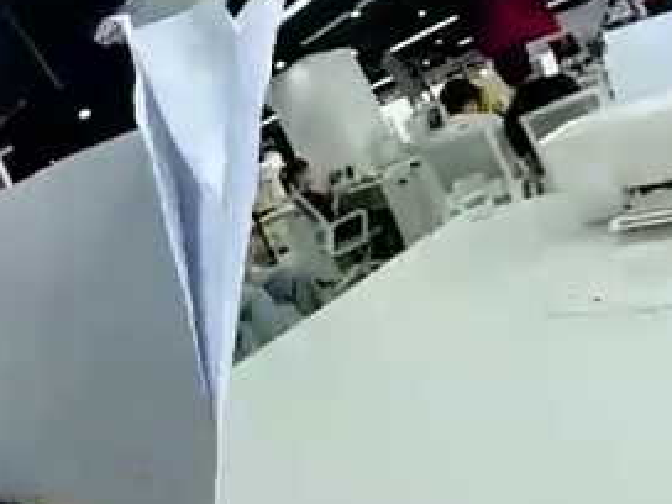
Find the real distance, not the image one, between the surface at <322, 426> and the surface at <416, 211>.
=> approx. 128.8 inches
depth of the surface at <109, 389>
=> approx. 5.8 inches
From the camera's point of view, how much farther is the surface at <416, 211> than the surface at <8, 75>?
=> approx. 118.1 inches
